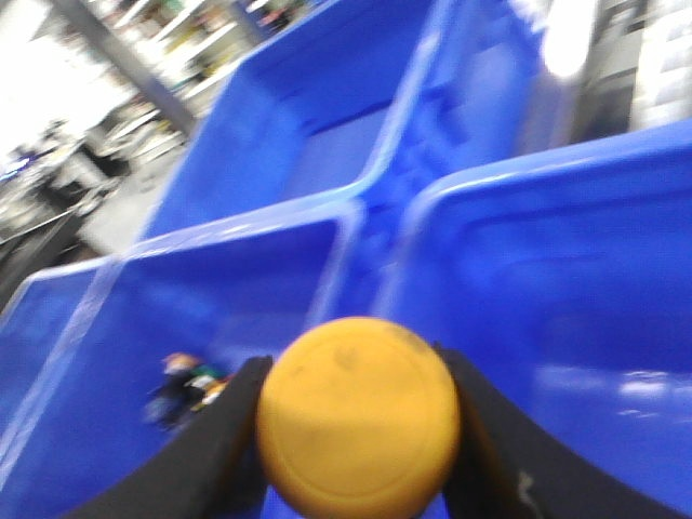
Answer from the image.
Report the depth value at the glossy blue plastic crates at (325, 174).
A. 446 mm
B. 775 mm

B.

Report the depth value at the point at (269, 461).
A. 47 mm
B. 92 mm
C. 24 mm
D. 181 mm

B.

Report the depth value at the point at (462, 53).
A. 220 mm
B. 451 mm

B.

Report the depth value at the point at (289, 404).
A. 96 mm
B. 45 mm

A.

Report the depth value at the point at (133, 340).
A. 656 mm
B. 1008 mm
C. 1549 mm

A.

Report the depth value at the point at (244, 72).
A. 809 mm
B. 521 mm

A.

